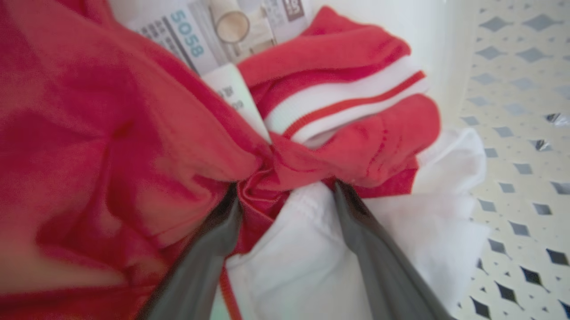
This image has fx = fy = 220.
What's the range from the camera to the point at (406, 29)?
10.3 centimetres
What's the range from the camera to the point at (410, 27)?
10.2 centimetres
